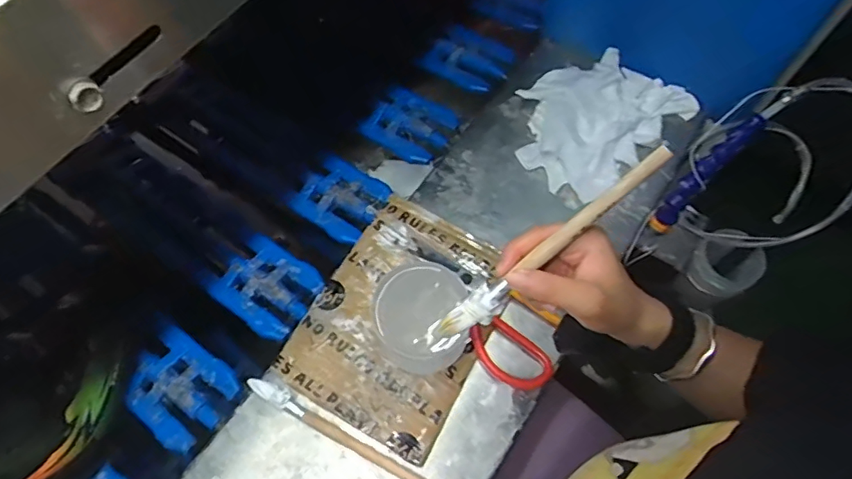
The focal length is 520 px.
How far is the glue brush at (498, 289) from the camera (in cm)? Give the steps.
Edge pixels: (429, 347), (671, 151)
Physical size across the line of sight ≈ 20.5 cm
Size in the image = √((671 - 429)² + (347 - 151)²) = 311 px
Distance from the camera = focal length · physical size / size in the image = 520 · 20.5 / 311 = 34.3 cm
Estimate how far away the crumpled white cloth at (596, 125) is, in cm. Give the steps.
Edge pixels: (549, 192), (677, 85)
Physical size across the line of sight ≈ 20.5 cm
Size in the image = √((677 - 549)² + (192 - 85)²) = 167 px
Distance from the camera = focal length · physical size / size in the image = 520 · 20.5 / 167 = 63.8 cm
